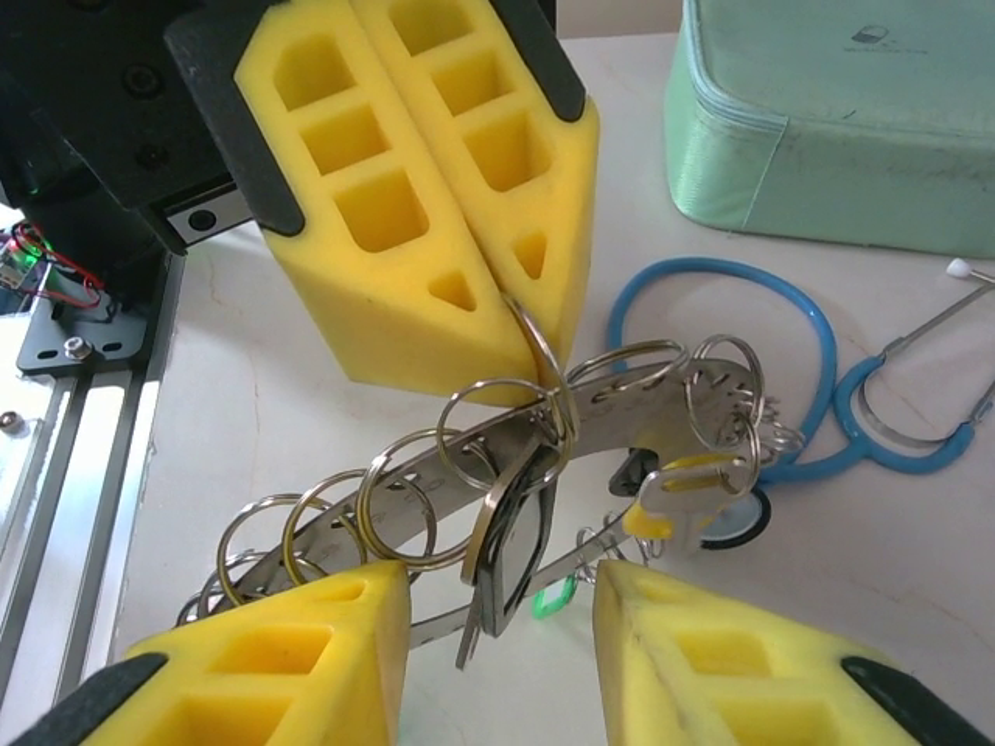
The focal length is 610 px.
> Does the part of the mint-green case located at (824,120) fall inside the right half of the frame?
yes
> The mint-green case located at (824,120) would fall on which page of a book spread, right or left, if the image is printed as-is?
right
